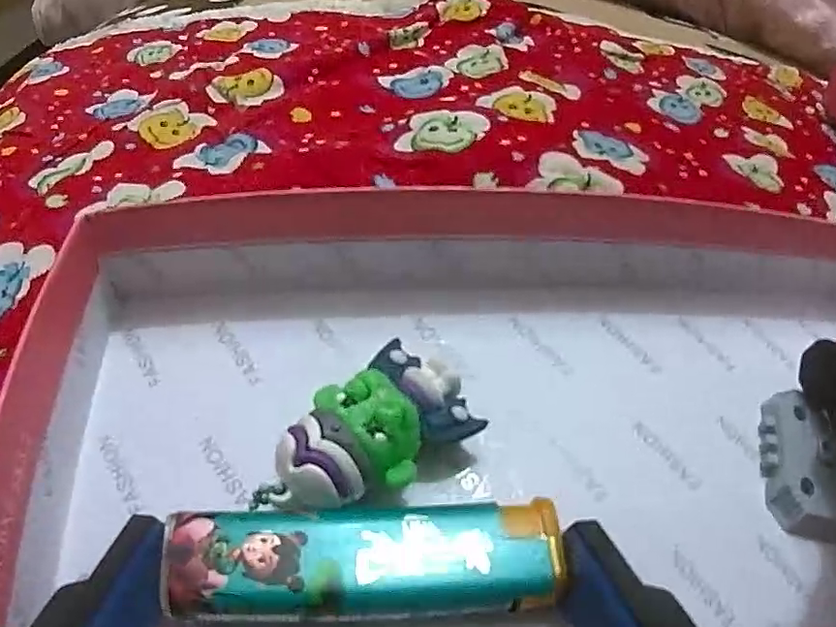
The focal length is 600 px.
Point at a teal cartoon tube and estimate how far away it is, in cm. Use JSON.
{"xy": [356, 564], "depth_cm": 10.5}
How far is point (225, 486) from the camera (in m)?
0.127
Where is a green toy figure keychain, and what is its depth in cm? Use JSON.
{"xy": [359, 430], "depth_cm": 11.6}
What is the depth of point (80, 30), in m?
0.538
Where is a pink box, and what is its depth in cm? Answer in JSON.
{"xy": [16, 387], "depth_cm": 11.1}
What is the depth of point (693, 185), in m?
0.212
